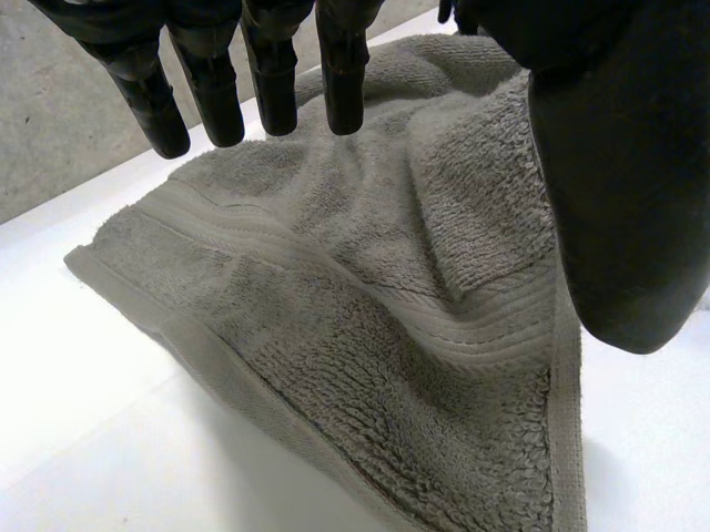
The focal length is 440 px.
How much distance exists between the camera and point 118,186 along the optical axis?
56.3cm

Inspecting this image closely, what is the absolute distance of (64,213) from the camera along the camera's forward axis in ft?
1.760

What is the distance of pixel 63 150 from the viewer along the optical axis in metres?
0.602

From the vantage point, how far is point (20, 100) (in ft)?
1.833

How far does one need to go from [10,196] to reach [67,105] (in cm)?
14.5

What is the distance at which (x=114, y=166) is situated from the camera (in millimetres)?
643

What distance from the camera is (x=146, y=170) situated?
586 millimetres

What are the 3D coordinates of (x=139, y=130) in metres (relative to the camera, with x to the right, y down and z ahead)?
(-0.325, -0.210, 0.648)

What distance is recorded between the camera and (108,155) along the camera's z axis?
0.635m

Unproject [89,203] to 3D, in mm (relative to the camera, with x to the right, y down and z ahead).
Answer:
(-334, -83, 540)

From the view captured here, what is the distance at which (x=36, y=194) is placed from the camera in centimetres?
60.0

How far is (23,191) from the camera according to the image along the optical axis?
23.30 inches

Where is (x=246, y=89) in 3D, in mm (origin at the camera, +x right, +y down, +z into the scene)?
(-180, -299, 716)
